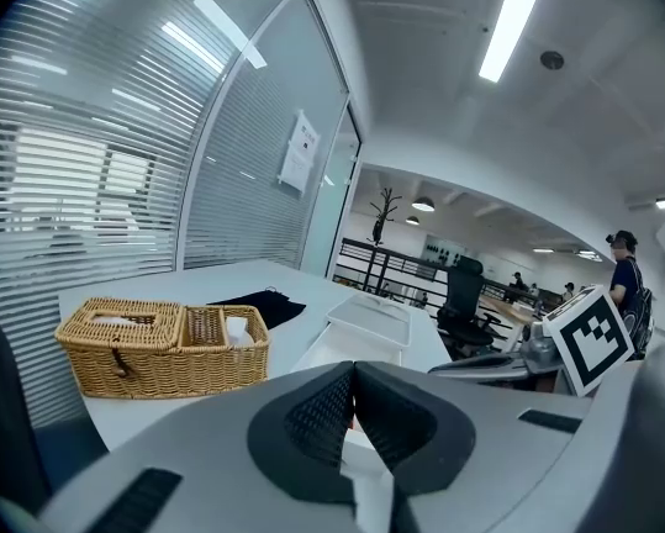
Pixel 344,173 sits 209 cm from the camera.
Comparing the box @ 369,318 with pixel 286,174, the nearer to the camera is the box @ 369,318.
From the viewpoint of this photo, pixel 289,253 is 141 cm away.
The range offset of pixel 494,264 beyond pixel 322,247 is 117 cm.
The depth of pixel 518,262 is 303 cm.
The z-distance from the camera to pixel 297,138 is 102 cm.
